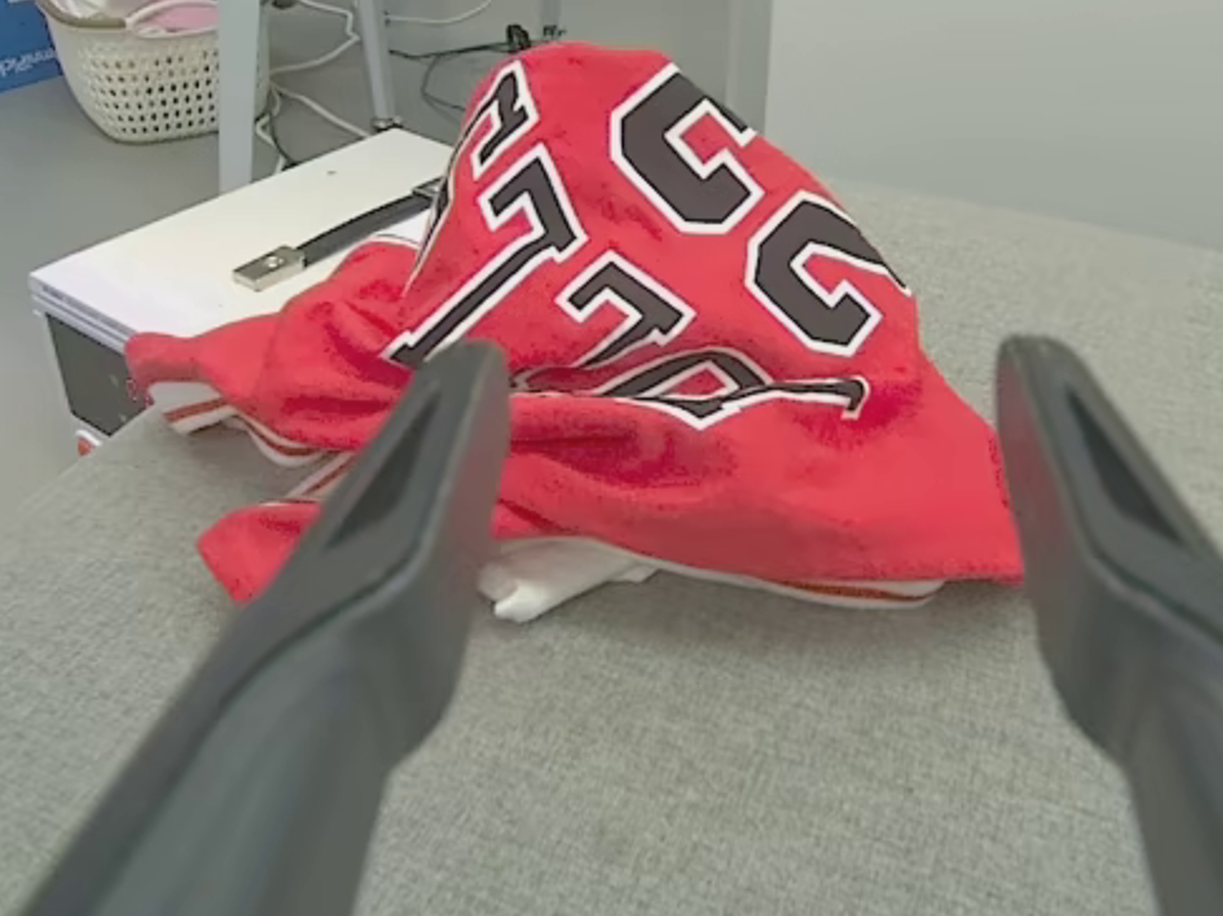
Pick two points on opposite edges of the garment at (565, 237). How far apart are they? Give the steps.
True span ≈ 13.6 cm
Opposite edges: (560, 46), (575, 592)
Span in pixels = √((575 − 560)² + (592 − 46)²) = 546 px
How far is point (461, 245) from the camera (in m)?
0.296
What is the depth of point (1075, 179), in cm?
74.2
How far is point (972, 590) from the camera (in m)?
0.303
